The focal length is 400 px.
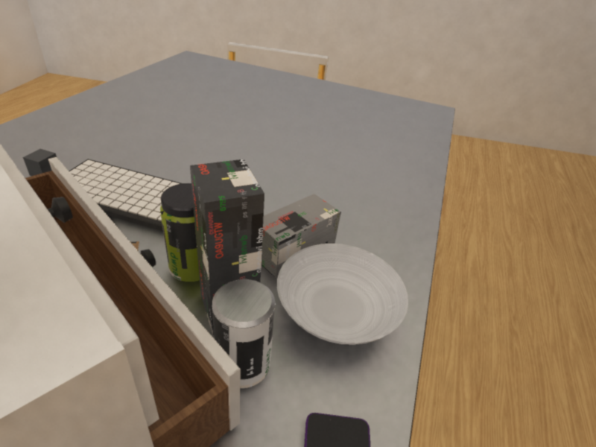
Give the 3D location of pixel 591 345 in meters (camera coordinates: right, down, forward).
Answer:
(1.218, 0.506, 1.647)

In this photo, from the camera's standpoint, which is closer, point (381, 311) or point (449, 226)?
point (381, 311)

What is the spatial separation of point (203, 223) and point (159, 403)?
20.4 centimetres

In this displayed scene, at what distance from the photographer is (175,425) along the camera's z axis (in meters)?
0.337

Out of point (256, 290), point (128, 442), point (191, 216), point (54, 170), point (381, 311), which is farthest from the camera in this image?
point (54, 170)

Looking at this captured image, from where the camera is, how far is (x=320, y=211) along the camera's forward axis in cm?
63.4

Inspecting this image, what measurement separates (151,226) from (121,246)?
0.204m

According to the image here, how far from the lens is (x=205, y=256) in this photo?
45.4 cm

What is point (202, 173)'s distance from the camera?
429 mm

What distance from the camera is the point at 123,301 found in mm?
539

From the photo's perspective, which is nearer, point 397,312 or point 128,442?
point 128,442

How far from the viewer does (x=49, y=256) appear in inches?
11.01

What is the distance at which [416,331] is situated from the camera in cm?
55.8

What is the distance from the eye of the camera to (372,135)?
1.053 meters

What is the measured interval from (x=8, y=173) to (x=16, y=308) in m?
0.187

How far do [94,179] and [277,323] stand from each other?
1.537 ft

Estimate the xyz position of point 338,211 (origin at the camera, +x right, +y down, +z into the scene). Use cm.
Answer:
(6.5, -1.9, 63.8)

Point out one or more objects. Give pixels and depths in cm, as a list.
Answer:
- block (39,162): 73.5 cm
- box (226,226): 41.9 cm
- can (245,327): 39.4 cm
